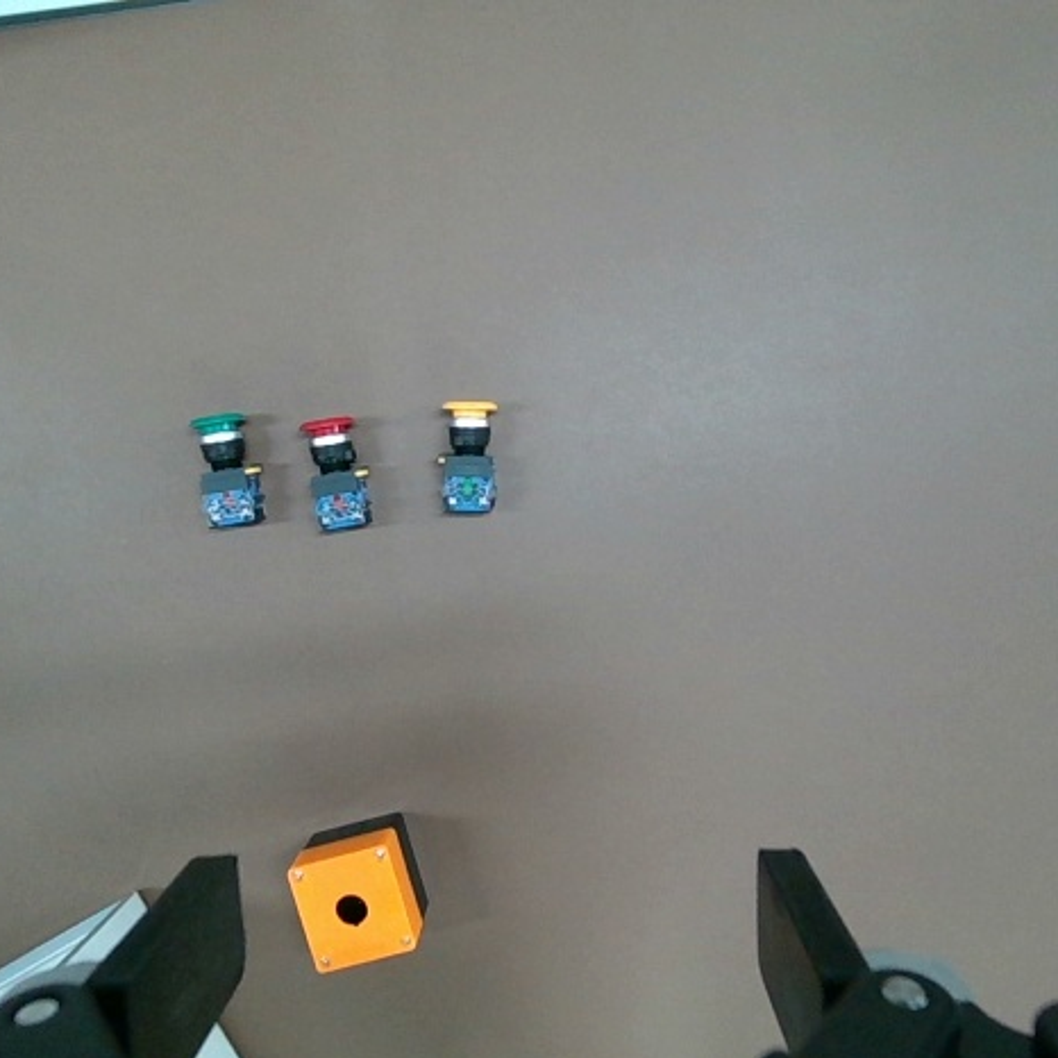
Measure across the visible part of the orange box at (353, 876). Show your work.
Real size ~ 9.5 cm
Edge pixels: (341, 826), (374, 959)
Apparent size = sqrt((374 - 341)**2 + (959 - 826)**2) = 137 px
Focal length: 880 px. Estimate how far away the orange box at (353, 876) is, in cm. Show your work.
Distance from the camera = focal length * real size / apparent size = 880 * 9.5 / 137 = 61.0 cm
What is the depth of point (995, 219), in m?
0.62
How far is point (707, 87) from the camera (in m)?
0.62
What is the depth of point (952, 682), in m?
0.65
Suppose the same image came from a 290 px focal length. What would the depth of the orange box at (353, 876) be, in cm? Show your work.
Distance from the camera = focal length * real size / apparent size = 290 * 9.5 / 137 = 20.1 cm
